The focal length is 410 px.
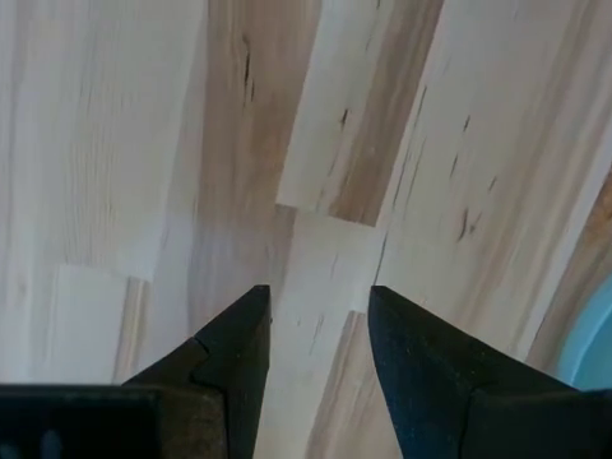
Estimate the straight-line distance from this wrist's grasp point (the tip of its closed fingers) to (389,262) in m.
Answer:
0.08

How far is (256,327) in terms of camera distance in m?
0.08

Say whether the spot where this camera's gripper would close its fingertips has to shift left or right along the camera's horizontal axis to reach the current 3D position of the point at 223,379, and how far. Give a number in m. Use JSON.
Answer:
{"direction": "left", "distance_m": 0.017}

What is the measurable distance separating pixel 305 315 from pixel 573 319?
0.409 feet

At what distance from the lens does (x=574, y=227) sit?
0.18m

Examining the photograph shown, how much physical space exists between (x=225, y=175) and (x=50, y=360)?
4.85 inches

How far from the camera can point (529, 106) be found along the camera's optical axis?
0.559ft

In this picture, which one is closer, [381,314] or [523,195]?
[381,314]

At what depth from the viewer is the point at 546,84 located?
0.17 metres

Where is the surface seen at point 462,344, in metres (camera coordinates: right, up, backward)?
(0.028, -0.021, -0.074)

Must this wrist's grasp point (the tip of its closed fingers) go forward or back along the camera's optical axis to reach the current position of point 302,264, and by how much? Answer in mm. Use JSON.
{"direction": "forward", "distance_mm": 73}

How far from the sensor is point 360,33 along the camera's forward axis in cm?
16.0

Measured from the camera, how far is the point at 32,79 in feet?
0.52

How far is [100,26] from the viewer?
15.4 cm

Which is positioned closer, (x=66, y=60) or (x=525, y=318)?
(x=66, y=60)

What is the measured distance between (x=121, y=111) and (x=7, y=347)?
12.5cm

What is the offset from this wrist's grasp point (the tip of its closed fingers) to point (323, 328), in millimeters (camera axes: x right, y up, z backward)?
(3, -26, -81)

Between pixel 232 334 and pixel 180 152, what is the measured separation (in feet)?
0.37

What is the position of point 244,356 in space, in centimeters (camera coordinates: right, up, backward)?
(-1.0, -2.1, -6.7)

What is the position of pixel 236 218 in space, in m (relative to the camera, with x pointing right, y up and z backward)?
(-0.030, 0.005, -0.176)

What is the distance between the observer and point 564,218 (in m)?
0.18

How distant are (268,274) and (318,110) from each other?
0.240 ft

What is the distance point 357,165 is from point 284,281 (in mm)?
60

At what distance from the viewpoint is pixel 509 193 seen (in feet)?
0.59

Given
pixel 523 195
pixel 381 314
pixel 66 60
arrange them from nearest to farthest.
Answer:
pixel 381 314, pixel 66 60, pixel 523 195

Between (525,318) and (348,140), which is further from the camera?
(525,318)

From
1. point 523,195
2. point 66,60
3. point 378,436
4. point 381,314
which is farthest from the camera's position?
point 378,436
